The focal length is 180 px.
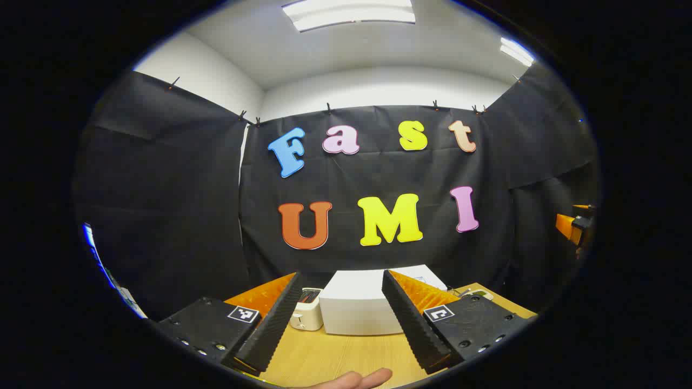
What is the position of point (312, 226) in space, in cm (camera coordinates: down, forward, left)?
(17.3, 89.9, 16.3)

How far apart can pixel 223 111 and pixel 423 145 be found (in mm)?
1334

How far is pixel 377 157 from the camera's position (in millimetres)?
938

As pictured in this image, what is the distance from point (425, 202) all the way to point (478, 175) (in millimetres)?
424

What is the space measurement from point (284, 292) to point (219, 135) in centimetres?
115.0

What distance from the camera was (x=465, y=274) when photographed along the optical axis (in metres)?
0.724

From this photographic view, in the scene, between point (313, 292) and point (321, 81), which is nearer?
point (313, 292)

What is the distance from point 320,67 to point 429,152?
1793 millimetres

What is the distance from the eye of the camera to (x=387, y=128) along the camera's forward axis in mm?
959

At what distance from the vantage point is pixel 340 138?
3.155ft

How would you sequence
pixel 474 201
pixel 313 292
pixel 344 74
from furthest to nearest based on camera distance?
pixel 344 74 → pixel 474 201 → pixel 313 292

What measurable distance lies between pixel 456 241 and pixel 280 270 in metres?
1.009

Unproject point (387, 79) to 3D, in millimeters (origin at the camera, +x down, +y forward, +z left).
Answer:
(-1269, 1236, -417)

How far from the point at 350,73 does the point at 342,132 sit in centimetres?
117.3

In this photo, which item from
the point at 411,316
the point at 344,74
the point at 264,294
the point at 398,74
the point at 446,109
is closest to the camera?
the point at 411,316

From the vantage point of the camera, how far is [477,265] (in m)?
0.718

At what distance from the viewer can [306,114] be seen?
101.4 cm

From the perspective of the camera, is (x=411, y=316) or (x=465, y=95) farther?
(x=465, y=95)

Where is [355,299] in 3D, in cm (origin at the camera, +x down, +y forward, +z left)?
(33.3, 41.8, -3.5)

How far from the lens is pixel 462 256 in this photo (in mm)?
751

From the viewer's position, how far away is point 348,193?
918mm

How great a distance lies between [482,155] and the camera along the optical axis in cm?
82.5

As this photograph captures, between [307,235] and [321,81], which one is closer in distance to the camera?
[307,235]
